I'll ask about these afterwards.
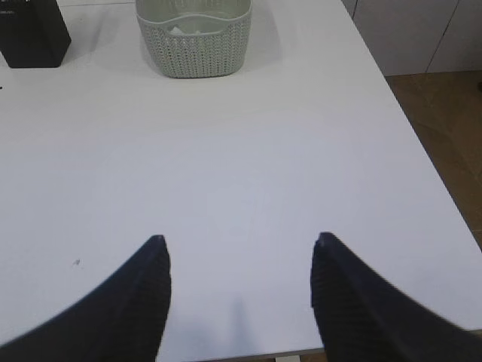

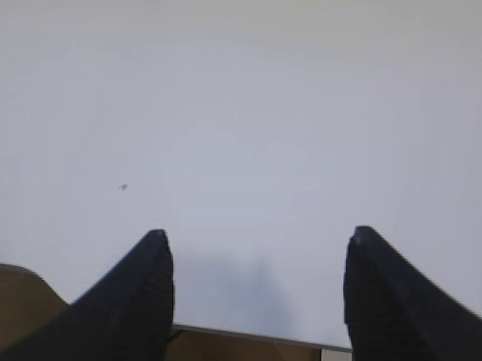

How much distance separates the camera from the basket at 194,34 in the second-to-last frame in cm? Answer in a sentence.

Its depth is about 46.3 centimeters.

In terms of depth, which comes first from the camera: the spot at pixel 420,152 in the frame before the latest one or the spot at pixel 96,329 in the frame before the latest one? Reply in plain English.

Going with the spot at pixel 96,329 in the frame before the latest one.

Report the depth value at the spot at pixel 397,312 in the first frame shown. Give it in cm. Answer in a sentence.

It's 7.4 centimeters away.

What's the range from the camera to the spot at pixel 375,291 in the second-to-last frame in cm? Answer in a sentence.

It's 8.2 centimeters away.

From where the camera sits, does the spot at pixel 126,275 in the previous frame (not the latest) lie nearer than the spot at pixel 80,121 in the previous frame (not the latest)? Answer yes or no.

Yes.

